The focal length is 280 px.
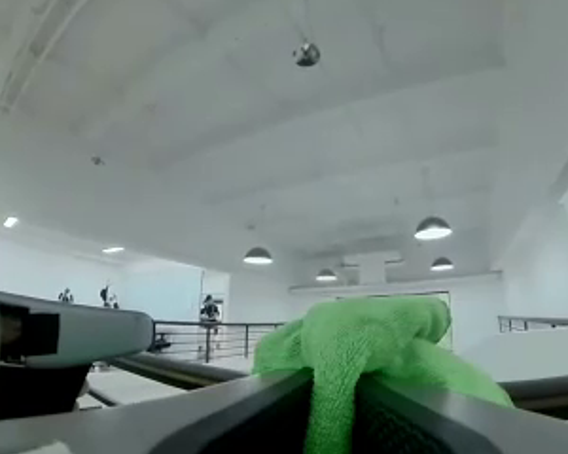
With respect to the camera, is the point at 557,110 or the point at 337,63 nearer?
the point at 557,110

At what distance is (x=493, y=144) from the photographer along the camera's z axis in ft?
10.909

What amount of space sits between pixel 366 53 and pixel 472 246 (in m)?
4.881

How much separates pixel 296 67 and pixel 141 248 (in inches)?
163.51

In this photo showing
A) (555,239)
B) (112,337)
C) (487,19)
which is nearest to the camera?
(112,337)

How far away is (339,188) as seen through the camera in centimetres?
487.8

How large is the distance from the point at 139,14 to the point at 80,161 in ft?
9.399

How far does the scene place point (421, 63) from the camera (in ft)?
8.247

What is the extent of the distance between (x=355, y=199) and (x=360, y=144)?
152.5cm

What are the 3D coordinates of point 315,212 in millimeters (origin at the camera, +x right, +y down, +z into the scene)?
(630, -293, 5821)

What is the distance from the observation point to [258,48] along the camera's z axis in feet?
8.623

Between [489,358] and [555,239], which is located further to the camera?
[555,239]

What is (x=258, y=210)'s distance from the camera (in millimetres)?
5907

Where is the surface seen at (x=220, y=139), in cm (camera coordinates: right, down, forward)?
(-91.4, -123.6, 401.1)

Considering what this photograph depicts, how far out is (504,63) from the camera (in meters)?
2.230

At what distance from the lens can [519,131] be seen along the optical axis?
2.324m

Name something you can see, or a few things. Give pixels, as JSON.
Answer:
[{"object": "cloth", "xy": [366, 324]}]

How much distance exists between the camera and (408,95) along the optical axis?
9.652ft
